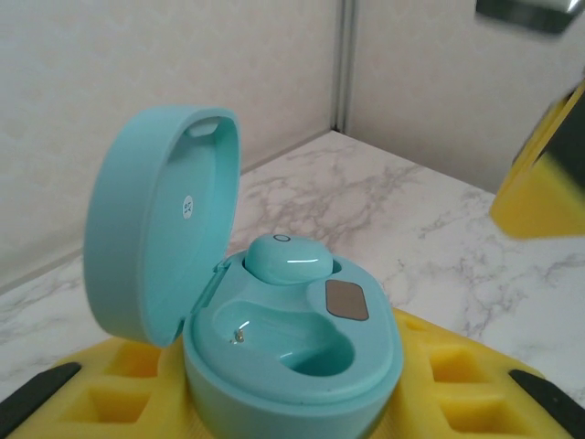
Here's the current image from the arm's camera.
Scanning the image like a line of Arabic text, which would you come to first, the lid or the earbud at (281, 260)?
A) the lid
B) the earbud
B
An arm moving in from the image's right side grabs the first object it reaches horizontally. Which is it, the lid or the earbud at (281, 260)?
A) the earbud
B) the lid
A
